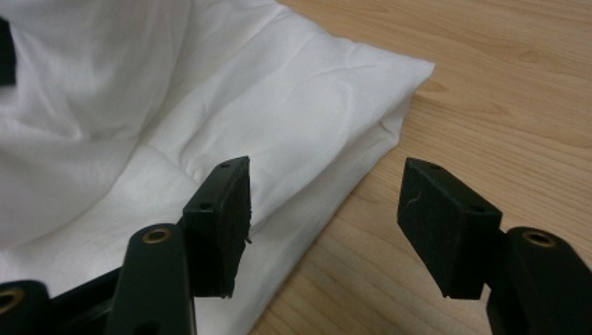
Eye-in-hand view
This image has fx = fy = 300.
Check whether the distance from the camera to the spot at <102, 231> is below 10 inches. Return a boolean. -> True
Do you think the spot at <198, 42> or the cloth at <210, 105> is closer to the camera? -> The cloth at <210, 105>.
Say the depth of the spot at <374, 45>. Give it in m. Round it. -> 0.22 metres.
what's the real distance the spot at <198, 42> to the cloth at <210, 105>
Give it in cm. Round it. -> 6 centimetres.
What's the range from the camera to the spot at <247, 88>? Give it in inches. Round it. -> 8 inches.
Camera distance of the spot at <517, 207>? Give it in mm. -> 144 millimetres.
